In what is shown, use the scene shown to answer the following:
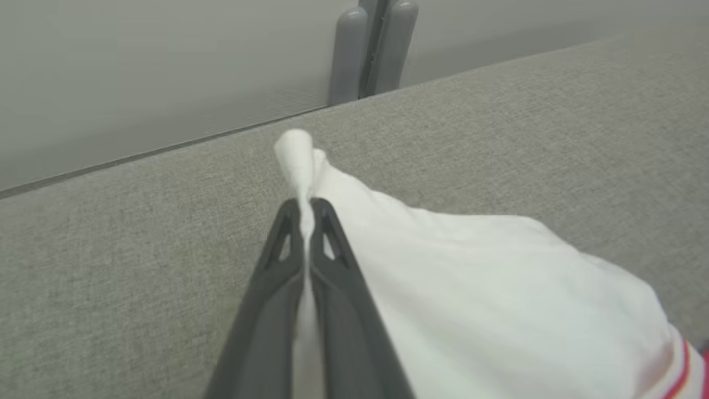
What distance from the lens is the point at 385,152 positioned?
19.4cm

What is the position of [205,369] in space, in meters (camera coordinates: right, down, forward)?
(-0.050, 0.058, 0.125)

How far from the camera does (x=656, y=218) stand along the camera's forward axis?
0.185 metres

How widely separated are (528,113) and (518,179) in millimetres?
54

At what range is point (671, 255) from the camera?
17.3cm

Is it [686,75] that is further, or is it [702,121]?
[686,75]

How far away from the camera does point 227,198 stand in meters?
0.168

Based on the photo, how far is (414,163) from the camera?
190mm

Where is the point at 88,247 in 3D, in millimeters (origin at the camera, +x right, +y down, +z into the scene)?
(-110, 20, 148)

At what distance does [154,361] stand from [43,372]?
0.038m

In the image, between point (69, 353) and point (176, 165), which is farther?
point (176, 165)

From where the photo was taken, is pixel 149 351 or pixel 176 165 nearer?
pixel 149 351

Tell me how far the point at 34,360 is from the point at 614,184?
25.5 cm

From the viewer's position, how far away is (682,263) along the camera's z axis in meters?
0.172

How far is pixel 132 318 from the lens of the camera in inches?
5.20

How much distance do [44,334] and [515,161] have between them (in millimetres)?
215

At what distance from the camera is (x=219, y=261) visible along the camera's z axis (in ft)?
0.488

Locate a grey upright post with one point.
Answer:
[375,8]
